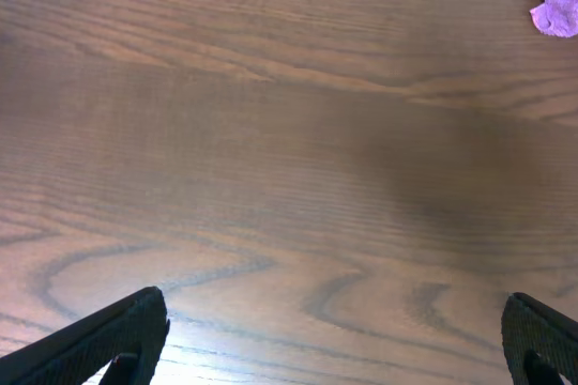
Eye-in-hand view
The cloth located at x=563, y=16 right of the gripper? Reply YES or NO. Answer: YES
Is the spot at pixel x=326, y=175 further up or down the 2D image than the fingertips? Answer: In the 2D image, the spot at pixel x=326, y=175 appears further up.
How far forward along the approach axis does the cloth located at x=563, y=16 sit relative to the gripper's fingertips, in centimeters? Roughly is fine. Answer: 35 cm from the fingertips.
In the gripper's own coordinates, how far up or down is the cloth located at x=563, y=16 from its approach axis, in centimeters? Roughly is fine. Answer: Go 9 cm up.
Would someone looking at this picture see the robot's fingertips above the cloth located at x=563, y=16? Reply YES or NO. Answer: NO.
